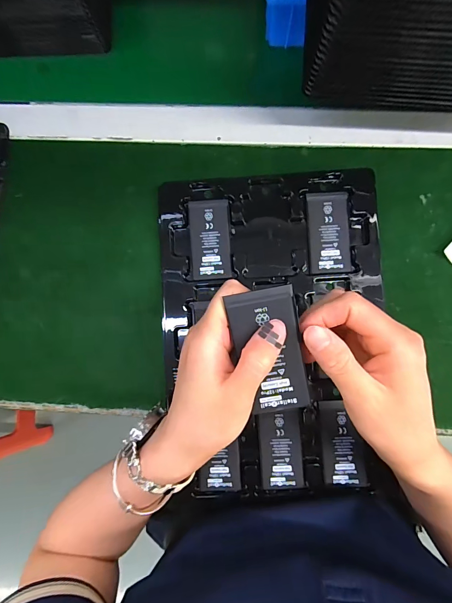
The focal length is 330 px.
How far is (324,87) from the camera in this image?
27.8cm

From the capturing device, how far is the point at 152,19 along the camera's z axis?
533 mm

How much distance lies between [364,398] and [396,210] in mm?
235

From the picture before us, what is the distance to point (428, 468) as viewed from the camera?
8.46 inches

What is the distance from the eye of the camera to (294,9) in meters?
0.317

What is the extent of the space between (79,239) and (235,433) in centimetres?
28.5

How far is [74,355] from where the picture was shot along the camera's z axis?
365 millimetres

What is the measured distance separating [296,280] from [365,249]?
0.255 ft

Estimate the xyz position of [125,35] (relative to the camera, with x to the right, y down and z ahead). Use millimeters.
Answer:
(-164, -434, 535)

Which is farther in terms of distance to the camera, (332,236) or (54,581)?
(332,236)

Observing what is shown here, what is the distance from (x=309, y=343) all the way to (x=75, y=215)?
1.012 ft

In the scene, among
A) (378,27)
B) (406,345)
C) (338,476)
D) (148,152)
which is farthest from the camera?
(148,152)

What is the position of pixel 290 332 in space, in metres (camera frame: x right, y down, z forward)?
(0.042, 0.020, 0.212)

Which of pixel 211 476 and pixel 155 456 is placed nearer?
pixel 155 456

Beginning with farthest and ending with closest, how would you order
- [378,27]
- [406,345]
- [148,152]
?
1. [148,152]
2. [378,27]
3. [406,345]

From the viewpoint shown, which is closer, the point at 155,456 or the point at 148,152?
the point at 155,456

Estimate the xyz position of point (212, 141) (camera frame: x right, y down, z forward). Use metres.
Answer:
(-0.015, -0.177, 0.364)

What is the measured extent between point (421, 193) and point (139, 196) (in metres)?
0.310

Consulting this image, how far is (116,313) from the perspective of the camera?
0.370 meters

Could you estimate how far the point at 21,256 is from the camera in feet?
1.211

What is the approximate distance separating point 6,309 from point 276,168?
34.0cm

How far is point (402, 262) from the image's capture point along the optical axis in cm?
34.5

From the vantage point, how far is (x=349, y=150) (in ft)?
1.174
